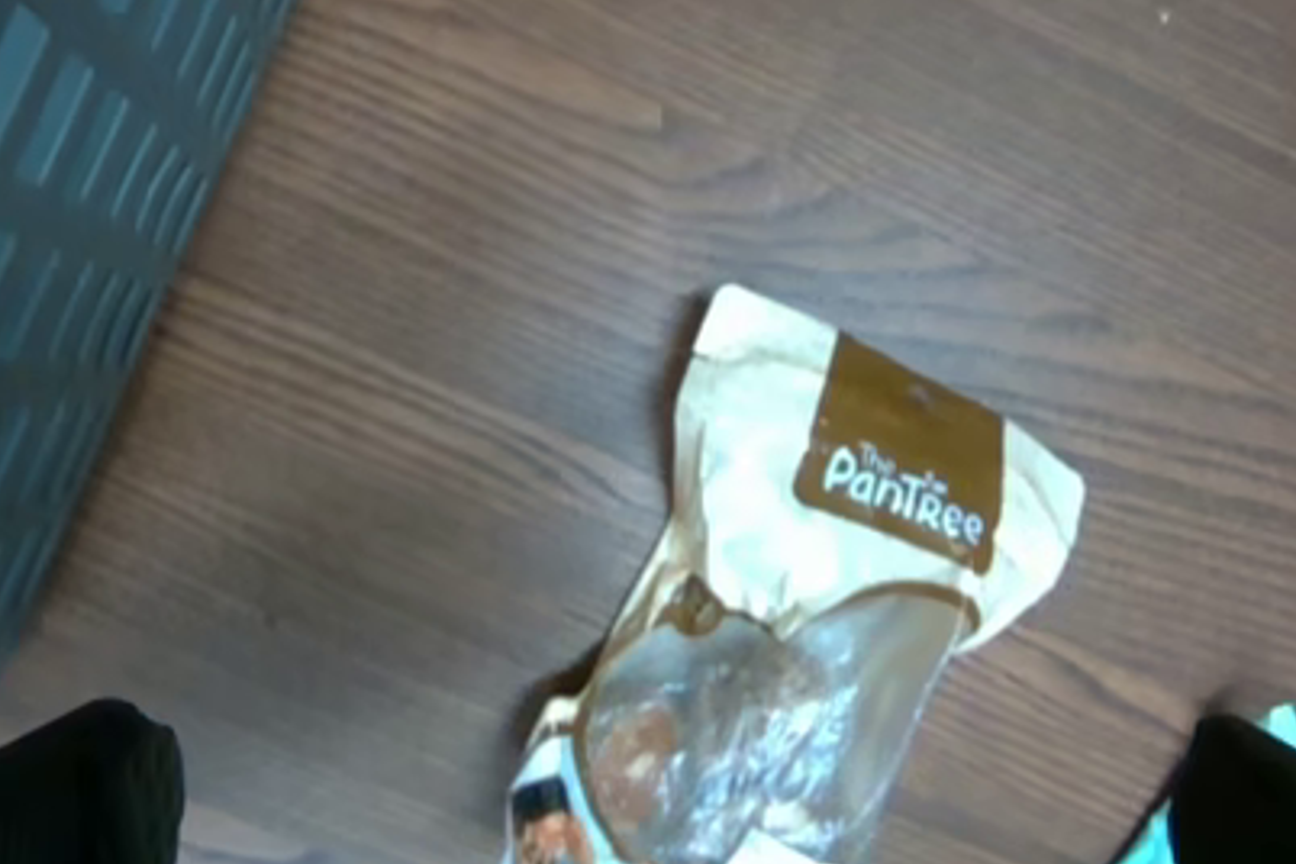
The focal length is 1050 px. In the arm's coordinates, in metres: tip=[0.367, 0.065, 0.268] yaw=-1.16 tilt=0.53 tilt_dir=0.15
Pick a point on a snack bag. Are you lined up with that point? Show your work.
Snack bag: at (875, 514)
Spot straight below the gripper: (545, 531)
Gap right in the image ≈ 0.101 m
Gap up in the image ≈ 0.009 m
Image right, in the arm's axes = (cos(yaw), sin(yaw)) = (cos(-1.16), sin(-1.16)) = (0.399, -0.917)
Image up, in the arm's axes = (-sin(yaw), cos(yaw)) = (0.917, 0.399)
Move = gap right × image right + gap up × image up = 0.101 × (0.399, -0.917) + 0.009 × (0.917, 0.399) = (0.049, -0.089) m
Target = tip + move = (0.367, 0.065) + (0.049, -0.089) = (0.416, -0.024) m
Distance to move = √(0.049² + (-0.089)²) = 0.102 m
Lined up (within 0.02 m)? 0.102 ≥ 0.02, so no
